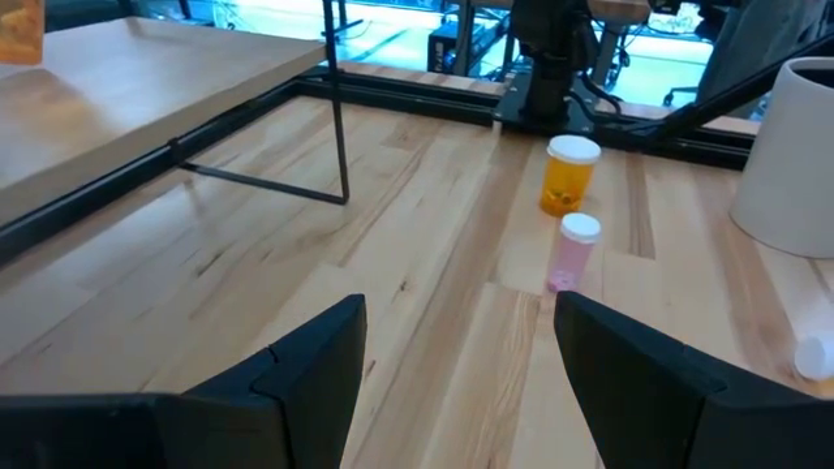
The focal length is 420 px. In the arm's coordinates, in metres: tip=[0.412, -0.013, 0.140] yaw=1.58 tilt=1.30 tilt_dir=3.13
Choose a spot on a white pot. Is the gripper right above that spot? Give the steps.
White pot: pixel (795, 155)
Spot straight below the gripper: below the image
Offset right in the image ≈ 0.297 m
Offset up in the image ≈ 0.240 m
Image right, in the arm's axes = (cos(yaw), sin(yaw)) = (cos(1.58), sin(1.58)) = (-0.009, 1.000)
Image up, in the arm's axes = (-sin(yaw), cos(yaw)) = (-1.000, -0.009)
Move = offset right * image right + offset up * image up = 0.297 * (-0.009, 1.000) + 0.240 * (-1.000, -0.009) = (-0.243, 0.295) m
New position = tip + move = (0.412, -0.013) + (-0.243, 0.295) = (0.169, 0.282) m
Distance to move = sqrt((-0.243)^2 + 0.295^2) = 0.382 m
Lined up (within 0.02 m)? 0.382 >= 0.02, so no
